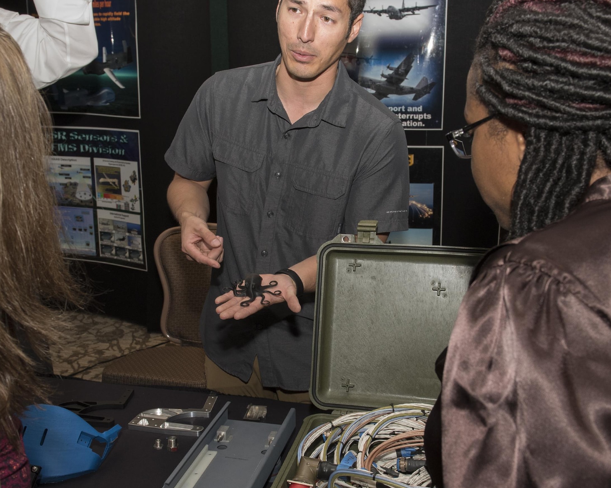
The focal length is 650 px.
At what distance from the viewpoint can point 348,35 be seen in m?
2.31

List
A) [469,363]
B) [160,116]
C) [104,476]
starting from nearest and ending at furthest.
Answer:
[469,363] < [104,476] < [160,116]

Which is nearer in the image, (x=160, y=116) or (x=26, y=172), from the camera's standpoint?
(x=26, y=172)

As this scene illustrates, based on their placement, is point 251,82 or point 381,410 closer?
point 381,410

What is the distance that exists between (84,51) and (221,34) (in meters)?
1.10

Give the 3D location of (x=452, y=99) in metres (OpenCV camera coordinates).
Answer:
(0.72, -0.71, 3.25)

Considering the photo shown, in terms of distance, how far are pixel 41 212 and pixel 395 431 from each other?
107cm

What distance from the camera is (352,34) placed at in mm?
2353

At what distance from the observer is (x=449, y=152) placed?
10.9ft

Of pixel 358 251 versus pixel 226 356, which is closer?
pixel 358 251

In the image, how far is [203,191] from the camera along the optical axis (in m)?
2.51

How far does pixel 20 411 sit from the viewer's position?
3.28ft

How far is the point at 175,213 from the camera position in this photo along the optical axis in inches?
93.5

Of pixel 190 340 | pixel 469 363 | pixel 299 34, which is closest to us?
pixel 469 363

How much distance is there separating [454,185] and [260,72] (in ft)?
4.25

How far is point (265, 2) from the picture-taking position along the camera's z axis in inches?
134

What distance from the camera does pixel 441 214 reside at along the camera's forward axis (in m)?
3.37

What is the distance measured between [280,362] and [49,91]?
2764 mm

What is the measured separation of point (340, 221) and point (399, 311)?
1.79ft

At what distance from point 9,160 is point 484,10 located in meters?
2.69

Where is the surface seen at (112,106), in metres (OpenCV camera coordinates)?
(-1.16, -0.82, 3.98)

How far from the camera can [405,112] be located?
3306 mm

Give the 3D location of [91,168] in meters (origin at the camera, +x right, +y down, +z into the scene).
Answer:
(-1.35, -0.48, 4.15)
